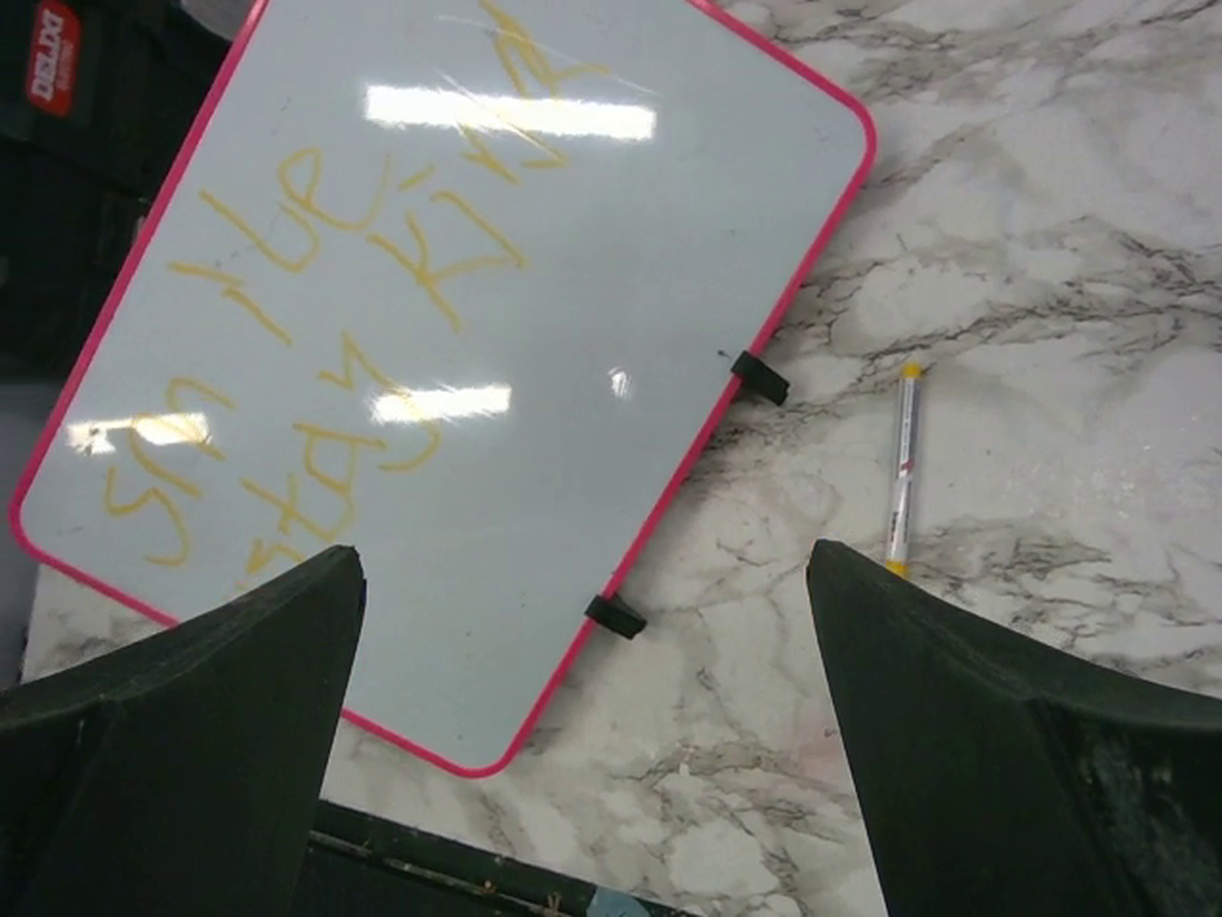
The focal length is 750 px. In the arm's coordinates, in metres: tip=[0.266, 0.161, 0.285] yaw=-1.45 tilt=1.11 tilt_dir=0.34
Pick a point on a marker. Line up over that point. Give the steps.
Marker: pixel (909, 377)
Going straight down, the gripper lands at: (817, 585)
Gap right in the image ≈ 0.055 m
Gap up in the image ≈ 0.104 m
Image right, in the arm's axes = (cos(yaw), sin(yaw)) = (cos(-1.45), sin(-1.45)) = (0.121, -0.993)
Image up, in the arm's axes = (-sin(yaw), cos(yaw)) = (0.993, 0.121)
Move = gap right × image right + gap up × image up = 0.055 × (0.121, -0.993) + 0.104 × (0.993, 0.121) = (0.110, -0.042) m
Target = tip + move = (0.266, 0.161) + (0.110, -0.042) = (0.376, 0.119) m
Distance to move = √(0.110² + (-0.042)²) = 0.118 m
Lined up already (within 0.02 m)? 0.118 ≥ 0.02, so no
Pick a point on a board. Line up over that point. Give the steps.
Board: pixel (464, 249)
Going straight down, the gripper lands at: (817, 585)
Gap right in the image ≈ -0.145 m
Gap up in the image ≈ 0.169 m
Image right, in the arm's axes = (cos(yaw), sin(yaw)) = (cos(-1.45), sin(-1.45)) = (0.121, -0.993)
Image up, in the arm's axes = (-sin(yaw), cos(yaw)) = (0.993, 0.121)
Move = gap right × image right + gap up × image up = -0.145 × (0.121, -0.993) + 0.169 × (0.993, 0.121) = (0.150, 0.164) m
Target = tip + move = (0.266, 0.161) + (0.150, 0.164) = (0.416, 0.325) m
Distance to move = √(0.150² + 0.164²) = 0.222 m
Lined up already (within 0.02 m)? 0.222 ≥ 0.02, so no
